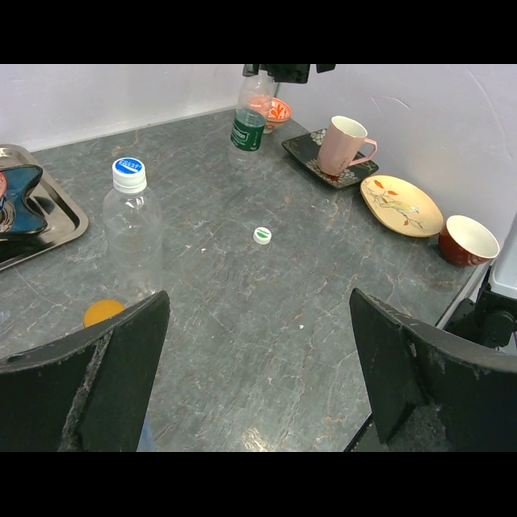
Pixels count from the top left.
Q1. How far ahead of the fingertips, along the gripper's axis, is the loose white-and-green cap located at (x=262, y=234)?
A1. 31.7 centimetres

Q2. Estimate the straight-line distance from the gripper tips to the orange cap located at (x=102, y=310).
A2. 22.2 centimetres

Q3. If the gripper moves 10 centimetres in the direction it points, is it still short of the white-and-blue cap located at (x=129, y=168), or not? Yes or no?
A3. yes

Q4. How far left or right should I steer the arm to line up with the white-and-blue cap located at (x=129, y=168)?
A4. left by 12.6 centimetres

